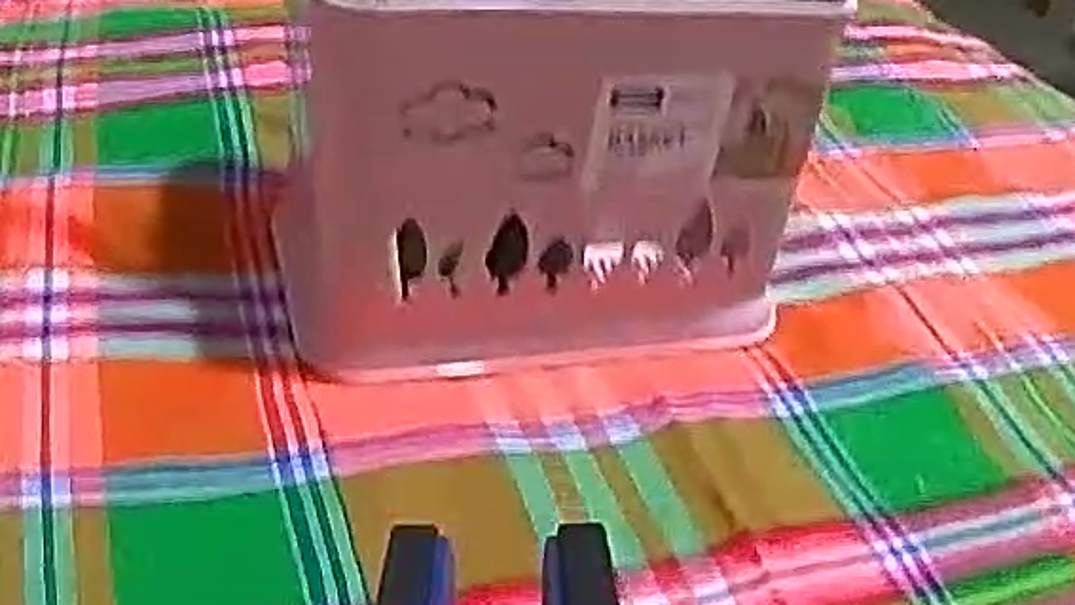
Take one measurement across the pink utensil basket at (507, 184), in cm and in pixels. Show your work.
Actual size ≈ 14.2 cm
Edges: (292, 82), (823, 96)
Size in pixels = √((823 − 292)² + (96 − 82)²) = 531 px
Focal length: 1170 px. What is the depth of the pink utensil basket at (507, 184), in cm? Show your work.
Depth = focal length × actual size ÷ size in pixels = 1170 × 14.2 ÷ 531 = 31.3 cm
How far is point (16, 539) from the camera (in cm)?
24.9
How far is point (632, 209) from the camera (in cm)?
31.7
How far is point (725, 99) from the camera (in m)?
0.302
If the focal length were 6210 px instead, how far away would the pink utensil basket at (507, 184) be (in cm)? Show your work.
Depth = focal length × actual size ÷ size in pixels = 6210 × 14.2 ÷ 531 = 166.1 cm
